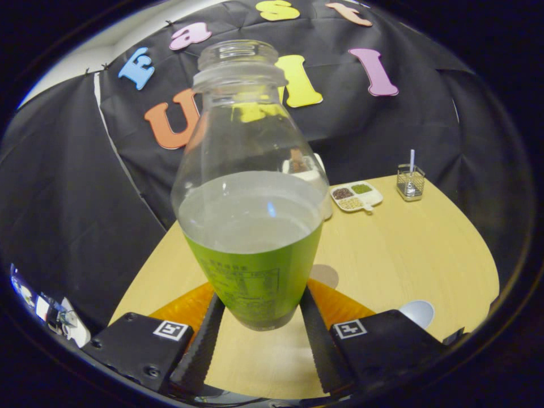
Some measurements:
Question: which is deeper the bottle seen at (x=250, y=187) or the table seen at (x=406, y=249)
Answer: the table

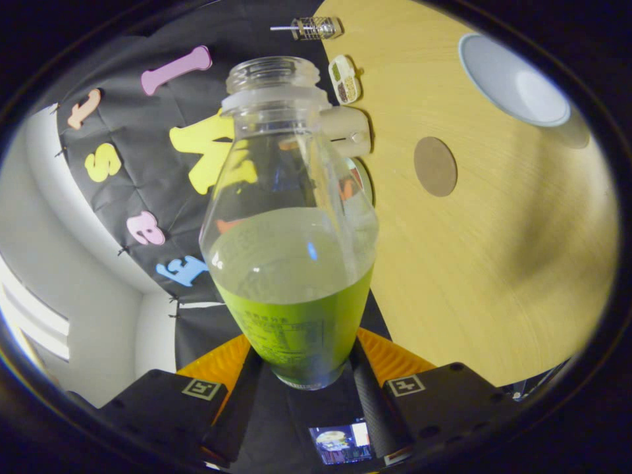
Question: which is deeper the point at (x=204, y=313) or the round brown coaster seen at (x=436, y=166)
Answer: the point at (x=204, y=313)

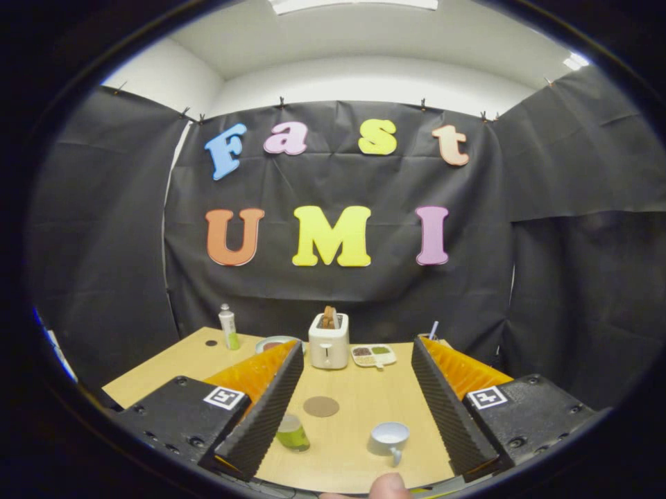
Question: which is deeper the coaster seen at (x=321, y=406) or the point at (x=536, y=335)
Answer: the point at (x=536, y=335)

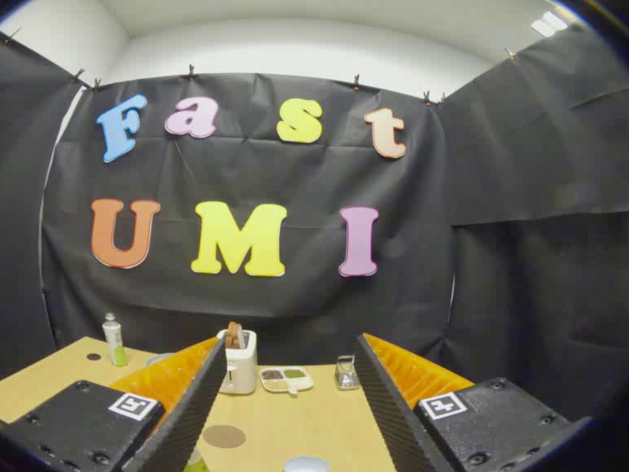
Question: which is deeper the wooden table seen at (x=287, y=427) or the small divided dish seen at (x=287, y=378)
Answer: the small divided dish

